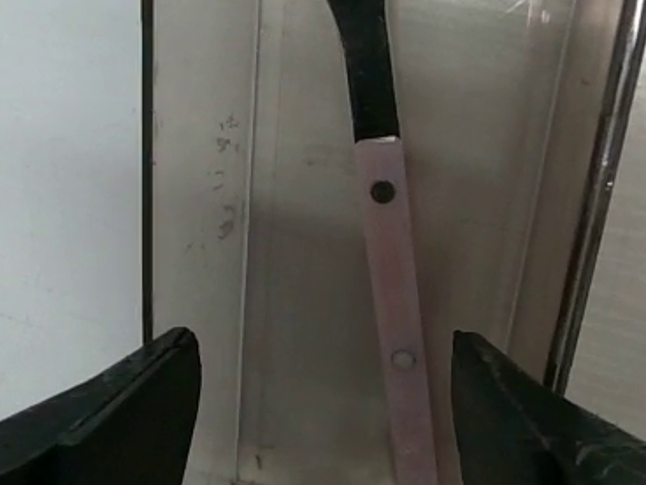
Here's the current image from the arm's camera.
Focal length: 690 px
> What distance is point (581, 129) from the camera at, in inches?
Around 6.4 in.
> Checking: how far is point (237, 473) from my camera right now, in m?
0.217 m or so.
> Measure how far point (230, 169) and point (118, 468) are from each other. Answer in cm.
About 9.9 cm, straight-line.
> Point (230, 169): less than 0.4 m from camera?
Yes.
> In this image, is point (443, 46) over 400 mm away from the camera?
No.
